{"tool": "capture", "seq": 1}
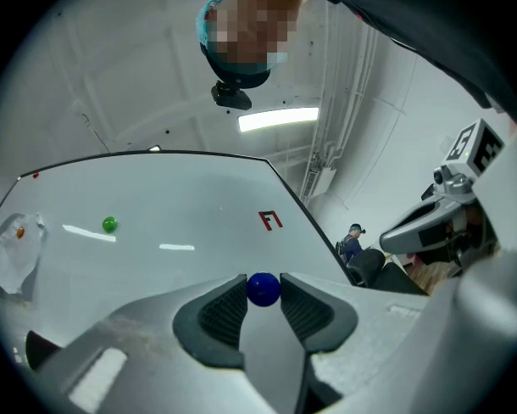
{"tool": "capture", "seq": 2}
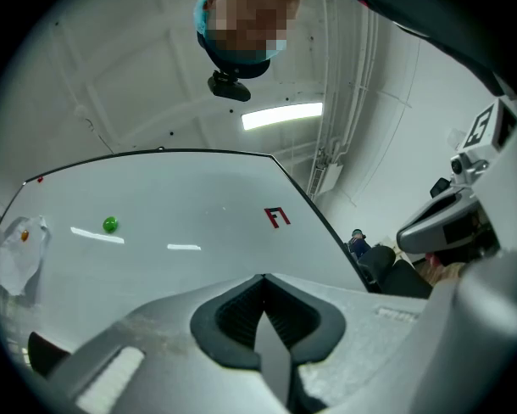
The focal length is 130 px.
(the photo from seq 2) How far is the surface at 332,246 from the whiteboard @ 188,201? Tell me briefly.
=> 341 millimeters or so.
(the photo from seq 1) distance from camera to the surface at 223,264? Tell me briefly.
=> 199 millimeters or so.
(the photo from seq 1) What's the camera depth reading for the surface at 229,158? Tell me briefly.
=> Roughly 461 millimeters.
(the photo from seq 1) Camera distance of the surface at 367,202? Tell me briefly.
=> Roughly 2490 millimeters.
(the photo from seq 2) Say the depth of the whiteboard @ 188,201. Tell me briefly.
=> 248 millimeters from the camera.
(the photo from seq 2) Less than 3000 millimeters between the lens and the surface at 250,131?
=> yes
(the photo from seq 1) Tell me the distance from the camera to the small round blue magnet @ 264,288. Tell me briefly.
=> About 96 millimeters from the camera.
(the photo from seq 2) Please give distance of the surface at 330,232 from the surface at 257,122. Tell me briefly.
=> 1541 millimeters or so.
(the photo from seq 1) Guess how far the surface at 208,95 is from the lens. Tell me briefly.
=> That's 1518 millimeters.
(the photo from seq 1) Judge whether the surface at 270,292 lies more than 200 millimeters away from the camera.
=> no
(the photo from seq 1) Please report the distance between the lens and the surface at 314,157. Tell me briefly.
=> That's 2342 millimeters.
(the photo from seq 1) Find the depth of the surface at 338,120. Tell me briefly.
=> It's roughly 2039 millimeters from the lens.
